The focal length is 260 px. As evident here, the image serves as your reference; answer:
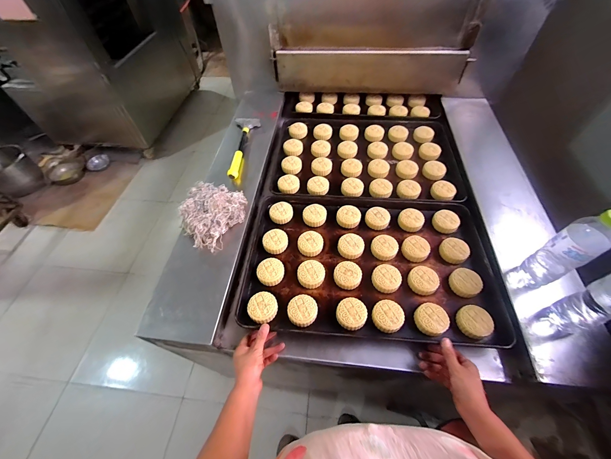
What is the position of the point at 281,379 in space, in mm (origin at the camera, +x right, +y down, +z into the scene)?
(-117, 723, 1269)

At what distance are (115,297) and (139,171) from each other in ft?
3.515

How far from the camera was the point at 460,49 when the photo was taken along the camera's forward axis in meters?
0.911

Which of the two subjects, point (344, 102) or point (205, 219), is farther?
point (344, 102)

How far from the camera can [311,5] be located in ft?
2.895

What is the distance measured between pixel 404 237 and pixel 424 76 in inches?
27.19

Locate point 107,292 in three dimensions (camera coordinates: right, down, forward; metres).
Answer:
(-1.193, 0.377, 1.587)

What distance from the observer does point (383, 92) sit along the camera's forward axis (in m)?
1.090

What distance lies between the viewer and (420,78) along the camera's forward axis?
3.358 ft

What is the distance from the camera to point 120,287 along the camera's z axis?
160.1cm

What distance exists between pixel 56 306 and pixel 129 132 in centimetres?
132.3

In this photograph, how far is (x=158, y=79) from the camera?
229.1 cm

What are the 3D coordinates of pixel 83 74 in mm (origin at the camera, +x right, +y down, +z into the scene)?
(-1499, -1044, 1780)

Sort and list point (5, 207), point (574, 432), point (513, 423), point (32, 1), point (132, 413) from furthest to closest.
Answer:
point (5, 207), point (32, 1), point (132, 413), point (513, 423), point (574, 432)

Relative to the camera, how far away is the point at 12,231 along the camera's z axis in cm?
182.6

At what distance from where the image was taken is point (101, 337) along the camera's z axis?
4.800ft

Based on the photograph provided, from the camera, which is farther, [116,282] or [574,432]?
[116,282]

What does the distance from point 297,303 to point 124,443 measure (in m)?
1.258

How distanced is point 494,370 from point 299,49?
1.150m

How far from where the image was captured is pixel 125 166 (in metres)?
2.163

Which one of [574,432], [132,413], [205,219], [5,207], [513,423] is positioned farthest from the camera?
[5,207]

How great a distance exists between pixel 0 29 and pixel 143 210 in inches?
49.21

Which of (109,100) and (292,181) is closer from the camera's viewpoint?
(292,181)
